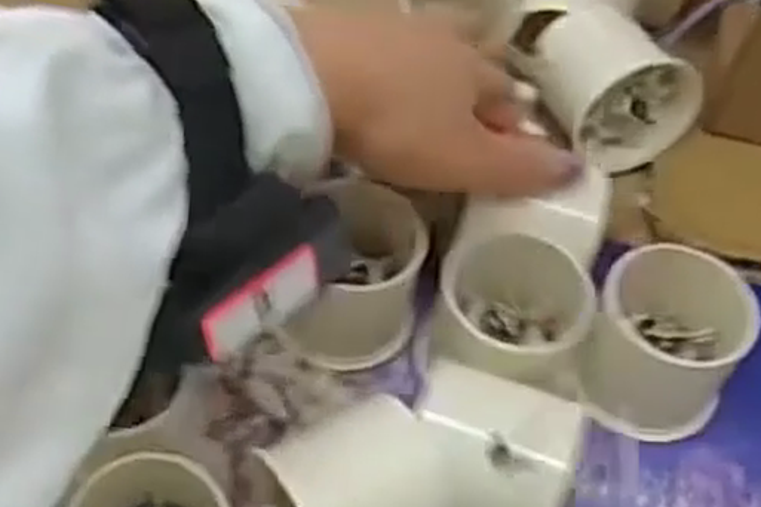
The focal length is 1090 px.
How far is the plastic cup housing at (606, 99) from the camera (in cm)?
46.9
